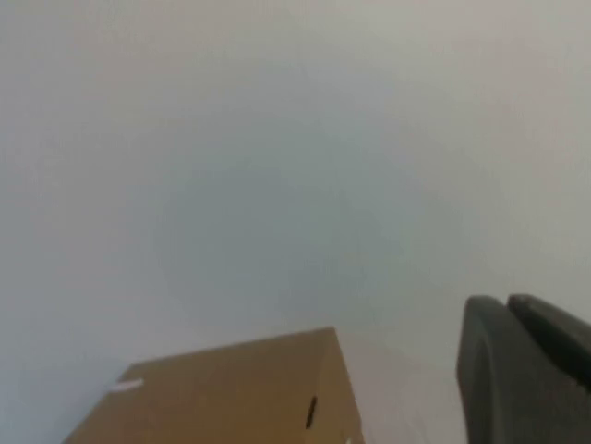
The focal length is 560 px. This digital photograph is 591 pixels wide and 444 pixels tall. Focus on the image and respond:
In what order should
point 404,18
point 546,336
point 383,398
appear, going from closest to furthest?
point 546,336
point 404,18
point 383,398

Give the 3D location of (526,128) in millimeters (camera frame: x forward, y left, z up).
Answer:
(545, -231, 97)

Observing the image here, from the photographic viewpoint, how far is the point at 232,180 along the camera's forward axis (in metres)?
0.61

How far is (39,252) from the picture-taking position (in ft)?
2.25

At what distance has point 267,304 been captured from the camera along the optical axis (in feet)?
2.15

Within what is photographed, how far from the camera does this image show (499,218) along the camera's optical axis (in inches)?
22.74

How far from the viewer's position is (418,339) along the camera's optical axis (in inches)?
25.09

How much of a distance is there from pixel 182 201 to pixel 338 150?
186 millimetres

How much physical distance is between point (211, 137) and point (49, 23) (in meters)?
0.21

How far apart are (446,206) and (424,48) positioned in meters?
0.16

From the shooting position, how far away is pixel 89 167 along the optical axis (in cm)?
63.8

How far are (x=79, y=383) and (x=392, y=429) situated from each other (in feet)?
1.34

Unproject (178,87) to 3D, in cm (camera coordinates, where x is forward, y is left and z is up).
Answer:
(59.2, 11.6, 14.9)

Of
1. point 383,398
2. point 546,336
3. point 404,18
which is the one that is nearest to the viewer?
point 546,336

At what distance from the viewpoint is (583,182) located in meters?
0.55

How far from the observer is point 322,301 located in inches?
25.28

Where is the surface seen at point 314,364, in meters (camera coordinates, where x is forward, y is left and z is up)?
(0.600, -0.028, -0.147)

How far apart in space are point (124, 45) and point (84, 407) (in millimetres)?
471

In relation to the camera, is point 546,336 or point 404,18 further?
point 404,18

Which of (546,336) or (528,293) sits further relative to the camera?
(528,293)

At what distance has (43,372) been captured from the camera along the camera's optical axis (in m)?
0.74

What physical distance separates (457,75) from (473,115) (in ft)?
0.14
